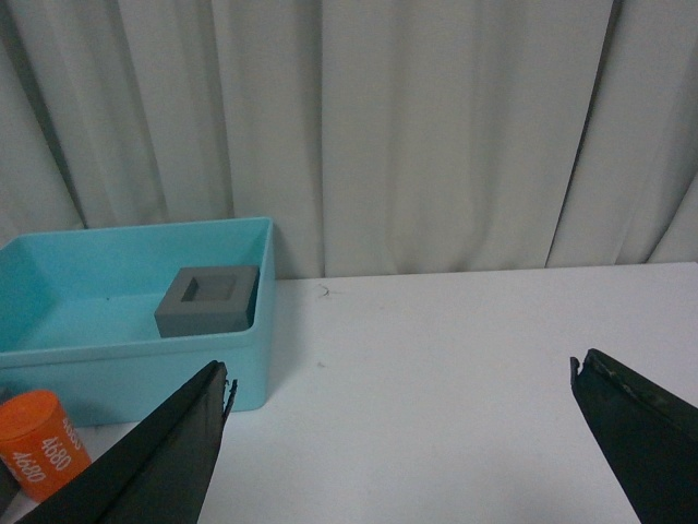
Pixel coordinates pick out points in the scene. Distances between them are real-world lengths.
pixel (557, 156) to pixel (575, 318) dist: 20.0 centimeters
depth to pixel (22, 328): 51.8 centimeters
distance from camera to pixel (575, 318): 53.7 centimeters
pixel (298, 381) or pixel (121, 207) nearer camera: pixel (298, 381)
